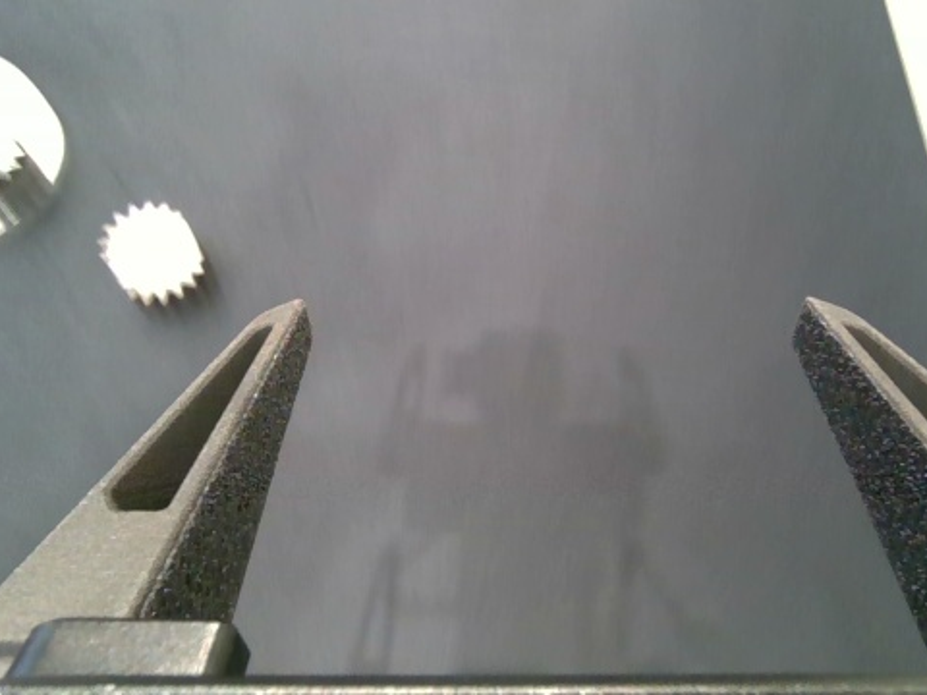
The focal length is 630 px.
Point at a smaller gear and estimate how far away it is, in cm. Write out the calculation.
Position in the image: (149, 248)
Edge pixels: (117, 277), (191, 227)
Apparent size = √((191 - 117)² + (277 - 227)²) = 89 px
Real size ≈ 4.1 cm
Depth = focal length · real size / apparent size = 630 · 4.1 / 89 = 29.0 cm
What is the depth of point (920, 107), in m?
0.40
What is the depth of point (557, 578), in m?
0.27
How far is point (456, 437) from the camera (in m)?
0.30
